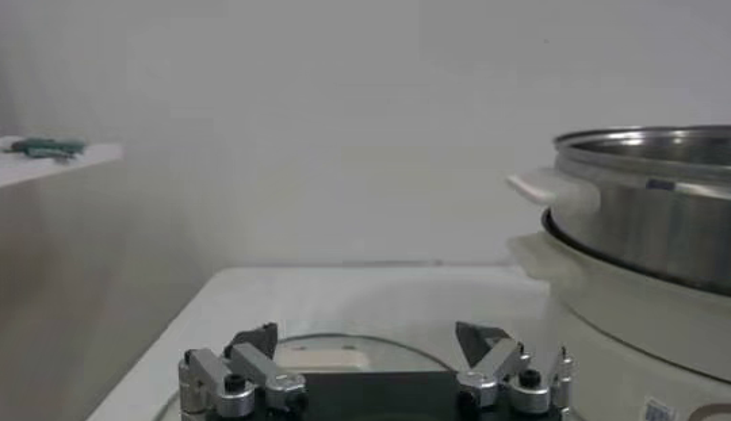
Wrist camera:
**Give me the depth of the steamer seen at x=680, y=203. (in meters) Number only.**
0.266

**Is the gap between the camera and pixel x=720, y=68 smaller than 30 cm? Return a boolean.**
False

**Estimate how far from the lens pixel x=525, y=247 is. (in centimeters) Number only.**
38.9

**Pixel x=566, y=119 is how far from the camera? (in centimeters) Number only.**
64.4

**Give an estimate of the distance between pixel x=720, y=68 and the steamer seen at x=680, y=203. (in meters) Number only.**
0.494

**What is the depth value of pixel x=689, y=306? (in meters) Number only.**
0.273

